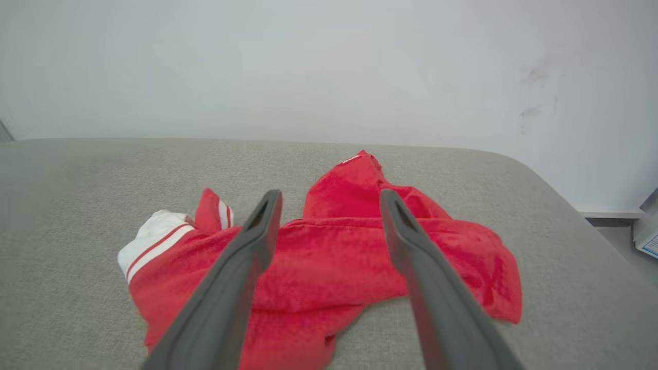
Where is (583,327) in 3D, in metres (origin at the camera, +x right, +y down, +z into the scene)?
(0.219, 0.125, 0.201)

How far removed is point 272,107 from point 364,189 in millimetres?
390

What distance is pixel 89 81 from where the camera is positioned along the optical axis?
57.9cm

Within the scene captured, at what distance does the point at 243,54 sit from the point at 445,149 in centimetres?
45.4

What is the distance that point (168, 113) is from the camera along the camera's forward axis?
2.016ft

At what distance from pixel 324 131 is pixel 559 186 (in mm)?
671

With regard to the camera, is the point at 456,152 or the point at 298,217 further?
the point at 456,152

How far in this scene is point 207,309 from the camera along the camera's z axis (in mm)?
61

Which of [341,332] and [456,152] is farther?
[456,152]

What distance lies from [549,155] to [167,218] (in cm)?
83.0

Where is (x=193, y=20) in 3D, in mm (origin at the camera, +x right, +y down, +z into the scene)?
(-273, -328, 501)

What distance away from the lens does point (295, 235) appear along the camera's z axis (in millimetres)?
215

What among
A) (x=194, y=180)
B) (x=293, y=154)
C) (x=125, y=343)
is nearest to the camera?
(x=125, y=343)

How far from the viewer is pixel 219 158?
1.313 ft

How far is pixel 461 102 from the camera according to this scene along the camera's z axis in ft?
1.865

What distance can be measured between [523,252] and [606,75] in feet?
1.867

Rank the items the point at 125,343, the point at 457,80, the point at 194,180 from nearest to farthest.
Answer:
the point at 125,343 < the point at 194,180 < the point at 457,80

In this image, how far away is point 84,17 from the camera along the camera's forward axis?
50.2 cm

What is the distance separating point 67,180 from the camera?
0.343m

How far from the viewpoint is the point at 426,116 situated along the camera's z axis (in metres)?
0.590

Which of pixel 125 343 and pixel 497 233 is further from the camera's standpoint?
pixel 497 233

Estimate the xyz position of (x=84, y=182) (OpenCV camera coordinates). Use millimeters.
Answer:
(-337, 0, 338)

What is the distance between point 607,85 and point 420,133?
0.424 meters
